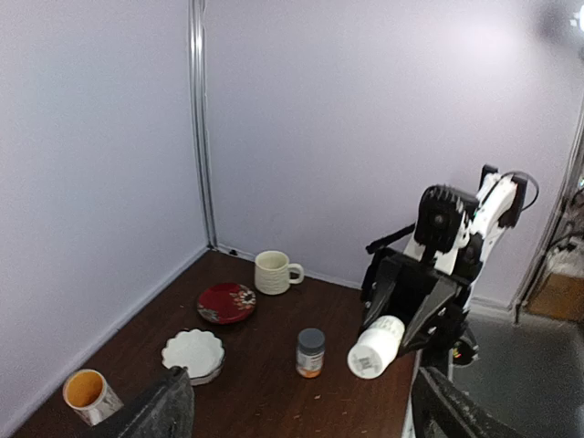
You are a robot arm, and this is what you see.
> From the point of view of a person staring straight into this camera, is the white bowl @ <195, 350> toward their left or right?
Right
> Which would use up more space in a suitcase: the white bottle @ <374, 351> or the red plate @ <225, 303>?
The red plate
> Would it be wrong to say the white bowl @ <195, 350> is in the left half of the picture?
No
